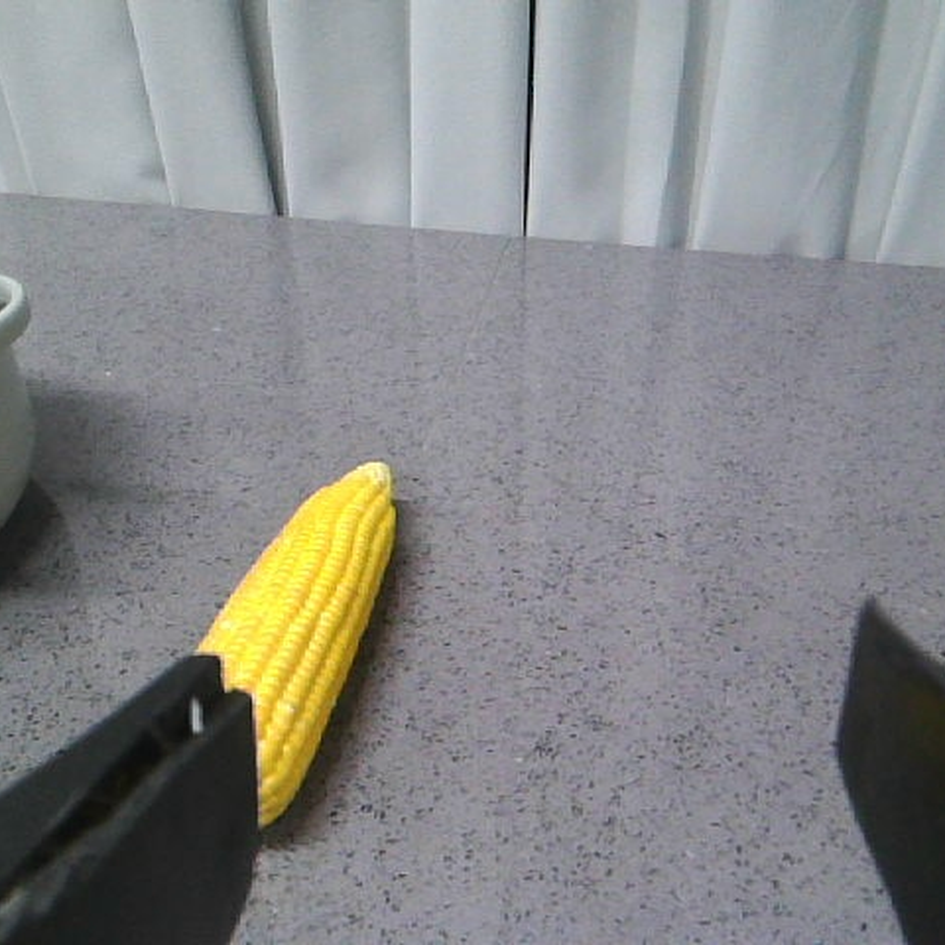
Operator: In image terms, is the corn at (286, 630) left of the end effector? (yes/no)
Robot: Yes
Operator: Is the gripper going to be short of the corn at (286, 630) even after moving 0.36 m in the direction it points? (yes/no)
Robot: No
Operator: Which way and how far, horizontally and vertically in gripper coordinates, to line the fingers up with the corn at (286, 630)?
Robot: Left by 0.084 m / down by 0.101 m
